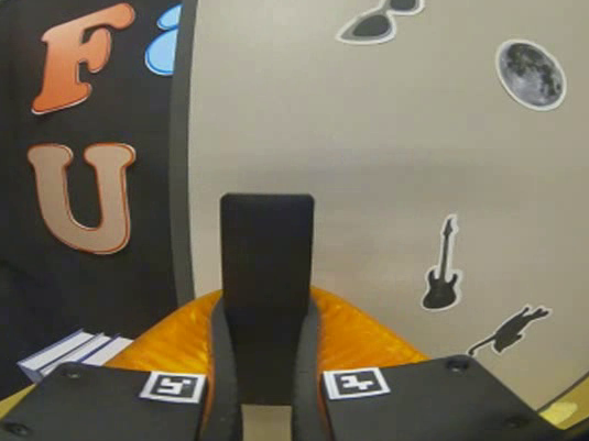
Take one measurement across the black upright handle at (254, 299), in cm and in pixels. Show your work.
True size ≈ 3.3 cm
Edges: (221, 299), (311, 299)
Apparent size = 311 - 221 = 90 px
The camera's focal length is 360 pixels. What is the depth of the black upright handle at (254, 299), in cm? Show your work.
Distance from the camera = focal length · true size / apparent size = 360 · 3.3 / 90 = 13.2 cm
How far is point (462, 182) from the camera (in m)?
0.166
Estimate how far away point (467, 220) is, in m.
0.166
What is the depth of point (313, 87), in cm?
17.5
